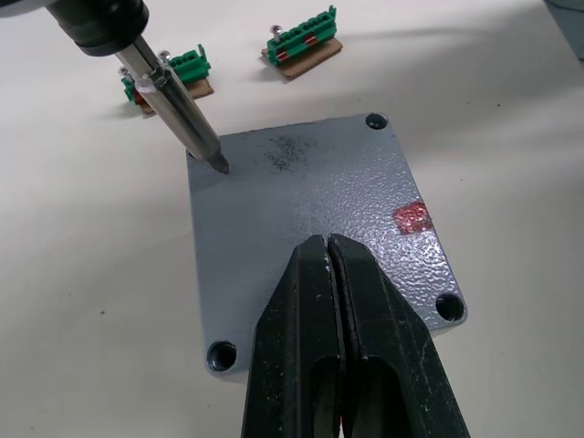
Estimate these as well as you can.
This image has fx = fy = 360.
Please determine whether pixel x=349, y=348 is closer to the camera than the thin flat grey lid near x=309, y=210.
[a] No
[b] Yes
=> [b] Yes
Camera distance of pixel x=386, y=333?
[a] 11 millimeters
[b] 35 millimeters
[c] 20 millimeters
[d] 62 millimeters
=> [d] 62 millimeters
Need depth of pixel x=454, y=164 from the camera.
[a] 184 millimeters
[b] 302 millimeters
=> [a] 184 millimeters
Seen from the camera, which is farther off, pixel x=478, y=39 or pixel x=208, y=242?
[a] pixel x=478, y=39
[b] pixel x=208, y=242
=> [a] pixel x=478, y=39
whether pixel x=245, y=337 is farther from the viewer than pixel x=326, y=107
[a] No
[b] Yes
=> [a] No
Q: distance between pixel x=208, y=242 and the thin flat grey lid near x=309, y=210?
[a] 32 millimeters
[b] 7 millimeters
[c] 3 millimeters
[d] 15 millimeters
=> [a] 32 millimeters
